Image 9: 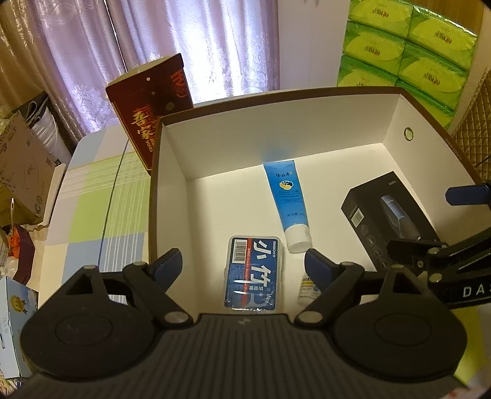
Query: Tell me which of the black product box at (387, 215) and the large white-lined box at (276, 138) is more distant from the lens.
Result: The large white-lined box is farther.
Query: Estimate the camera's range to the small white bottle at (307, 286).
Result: Depth: 23.1 cm.
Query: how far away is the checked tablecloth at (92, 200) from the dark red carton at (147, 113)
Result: I get 19.3 cm.
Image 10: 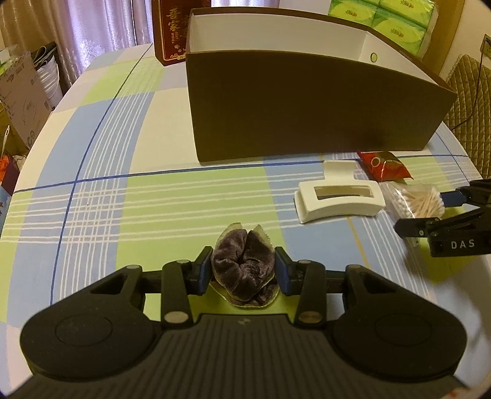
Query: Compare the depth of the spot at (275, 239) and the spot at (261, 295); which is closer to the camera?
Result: the spot at (261, 295)
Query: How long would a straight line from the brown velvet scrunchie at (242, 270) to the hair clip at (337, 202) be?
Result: It's about 11.0 cm.
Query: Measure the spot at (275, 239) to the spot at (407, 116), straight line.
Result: About 22.0 cm apart.
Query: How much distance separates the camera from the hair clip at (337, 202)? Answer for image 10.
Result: The hair clip at (337, 202) sits about 18.9 cm away.
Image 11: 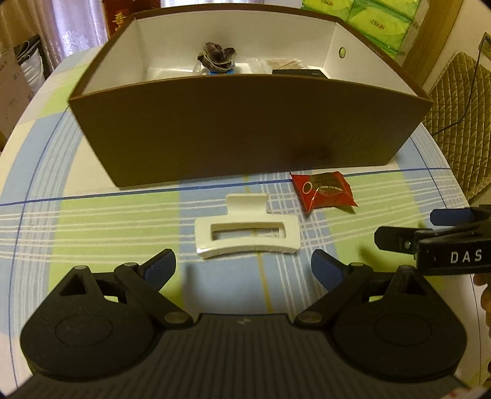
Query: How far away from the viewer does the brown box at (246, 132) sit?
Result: Approximately 18.1 cm.
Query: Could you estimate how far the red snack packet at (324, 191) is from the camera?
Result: The camera is 21.2 cm from the red snack packet at (324, 191).
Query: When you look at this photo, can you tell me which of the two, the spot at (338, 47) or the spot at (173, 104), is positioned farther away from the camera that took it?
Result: The spot at (338, 47) is the more distant one.
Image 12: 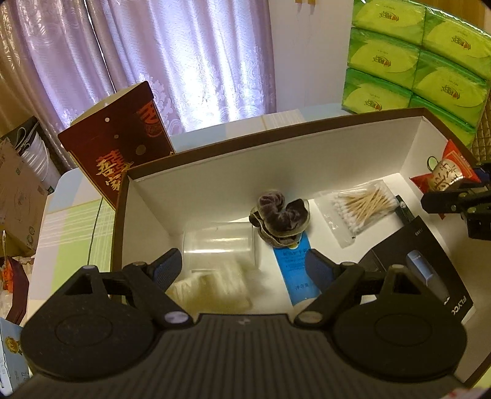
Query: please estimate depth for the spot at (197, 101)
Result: 118.2 cm from the camera.
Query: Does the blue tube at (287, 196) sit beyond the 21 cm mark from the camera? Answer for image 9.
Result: Yep.
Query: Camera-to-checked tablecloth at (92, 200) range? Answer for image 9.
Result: The depth is 33.0 cm.
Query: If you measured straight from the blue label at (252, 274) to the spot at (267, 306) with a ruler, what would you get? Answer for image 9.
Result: I get 3.6 cm.
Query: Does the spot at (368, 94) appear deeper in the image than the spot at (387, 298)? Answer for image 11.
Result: Yep.
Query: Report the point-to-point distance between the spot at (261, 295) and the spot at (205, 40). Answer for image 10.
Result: Roughly 38.5 cm.
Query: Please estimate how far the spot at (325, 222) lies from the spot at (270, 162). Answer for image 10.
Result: About 8.8 cm apart.
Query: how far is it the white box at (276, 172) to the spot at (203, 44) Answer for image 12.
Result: roughly 104.1 cm
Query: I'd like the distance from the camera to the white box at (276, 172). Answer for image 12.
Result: The white box at (276, 172) sits about 22.6 cm away.
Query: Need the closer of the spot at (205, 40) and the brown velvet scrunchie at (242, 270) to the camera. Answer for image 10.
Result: The brown velvet scrunchie at (242, 270) is in front.
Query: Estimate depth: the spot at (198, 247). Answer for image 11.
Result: Roughly 17.4 cm.
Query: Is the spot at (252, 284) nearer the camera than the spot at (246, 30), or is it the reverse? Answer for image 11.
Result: That's the spot at (252, 284).
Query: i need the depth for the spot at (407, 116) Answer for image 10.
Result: I'd say 21.3 cm.
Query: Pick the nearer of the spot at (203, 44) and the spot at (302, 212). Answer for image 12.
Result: Looks like the spot at (302, 212).
